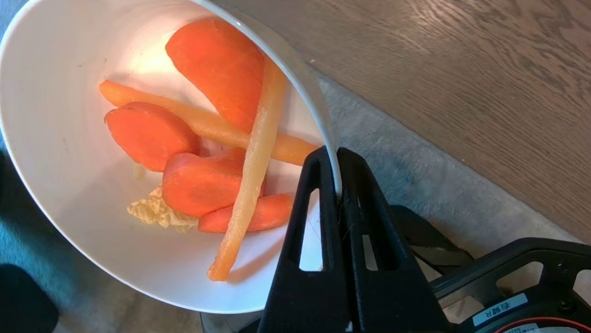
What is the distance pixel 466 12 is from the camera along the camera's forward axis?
62.4 centimetres

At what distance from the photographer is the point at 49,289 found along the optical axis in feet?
3.459

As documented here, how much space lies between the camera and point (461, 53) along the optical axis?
0.648 metres

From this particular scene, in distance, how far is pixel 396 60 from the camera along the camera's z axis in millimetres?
679

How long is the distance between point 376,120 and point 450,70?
16.6 centimetres

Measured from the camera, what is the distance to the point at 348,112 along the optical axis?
0.739 metres

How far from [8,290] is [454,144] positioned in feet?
3.929

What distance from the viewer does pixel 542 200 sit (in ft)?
2.323

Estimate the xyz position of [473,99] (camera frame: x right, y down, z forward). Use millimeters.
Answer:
(338, -126, 670)

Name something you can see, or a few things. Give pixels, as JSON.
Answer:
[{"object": "dish", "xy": [64, 136]}, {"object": "scraps", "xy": [209, 154]}]

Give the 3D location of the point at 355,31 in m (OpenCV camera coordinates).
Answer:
(0.114, -0.254, 0.673)

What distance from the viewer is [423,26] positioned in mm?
645

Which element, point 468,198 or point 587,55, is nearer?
point 587,55

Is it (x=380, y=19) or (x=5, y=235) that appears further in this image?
(x=5, y=235)

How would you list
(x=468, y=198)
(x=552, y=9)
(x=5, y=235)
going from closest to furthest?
(x=552, y=9) < (x=468, y=198) < (x=5, y=235)

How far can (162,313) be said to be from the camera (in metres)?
1.005

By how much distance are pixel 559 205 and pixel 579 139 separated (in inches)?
5.48

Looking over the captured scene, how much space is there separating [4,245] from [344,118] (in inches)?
40.13
